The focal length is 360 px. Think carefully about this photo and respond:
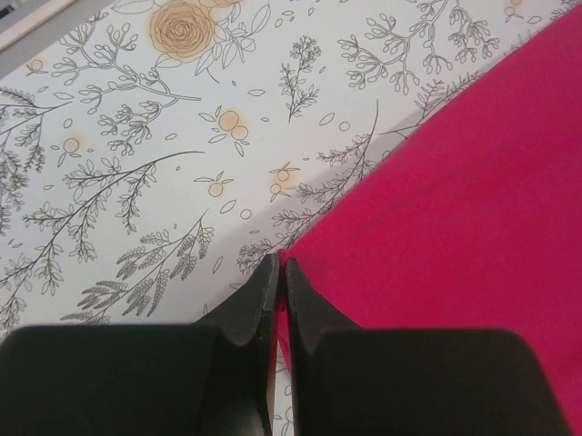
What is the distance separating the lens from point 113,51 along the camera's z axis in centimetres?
21.4

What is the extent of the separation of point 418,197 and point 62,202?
205 mm

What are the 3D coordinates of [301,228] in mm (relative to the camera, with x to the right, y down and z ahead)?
(10, 4, 209)

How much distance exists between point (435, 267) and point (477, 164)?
64 mm

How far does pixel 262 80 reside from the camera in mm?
215

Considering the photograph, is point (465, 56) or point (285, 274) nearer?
point (285, 274)

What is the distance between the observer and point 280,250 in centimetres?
20.4

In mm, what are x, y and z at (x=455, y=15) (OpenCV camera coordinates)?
(109, -130, 223)

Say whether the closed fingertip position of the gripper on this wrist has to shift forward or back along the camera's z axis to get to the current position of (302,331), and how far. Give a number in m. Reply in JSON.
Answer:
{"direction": "back", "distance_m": 0.077}

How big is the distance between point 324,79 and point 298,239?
0.099 metres

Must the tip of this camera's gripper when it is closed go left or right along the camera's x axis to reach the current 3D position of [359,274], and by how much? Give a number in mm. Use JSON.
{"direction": "right", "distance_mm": 43}

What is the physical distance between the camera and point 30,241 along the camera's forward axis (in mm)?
203

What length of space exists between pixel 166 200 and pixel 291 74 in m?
0.107

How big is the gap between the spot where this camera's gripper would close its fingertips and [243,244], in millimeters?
62

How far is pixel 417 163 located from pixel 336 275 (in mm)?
80

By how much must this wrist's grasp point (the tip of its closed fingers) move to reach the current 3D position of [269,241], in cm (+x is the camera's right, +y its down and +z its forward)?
(-0.7, -0.6, 5.8)

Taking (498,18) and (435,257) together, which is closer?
(435,257)

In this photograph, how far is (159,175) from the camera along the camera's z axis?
0.208m

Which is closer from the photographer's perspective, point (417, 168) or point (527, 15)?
point (417, 168)

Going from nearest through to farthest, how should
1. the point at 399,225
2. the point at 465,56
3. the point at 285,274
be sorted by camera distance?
the point at 285,274 → the point at 399,225 → the point at 465,56

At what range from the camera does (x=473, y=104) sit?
21.1 centimetres

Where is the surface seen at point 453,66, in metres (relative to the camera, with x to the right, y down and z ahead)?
(0.106, -0.096, 0.220)

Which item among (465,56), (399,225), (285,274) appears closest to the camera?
(285,274)

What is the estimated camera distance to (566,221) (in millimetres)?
204

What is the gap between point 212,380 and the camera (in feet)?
0.110

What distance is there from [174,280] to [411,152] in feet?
0.508

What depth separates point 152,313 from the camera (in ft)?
0.661
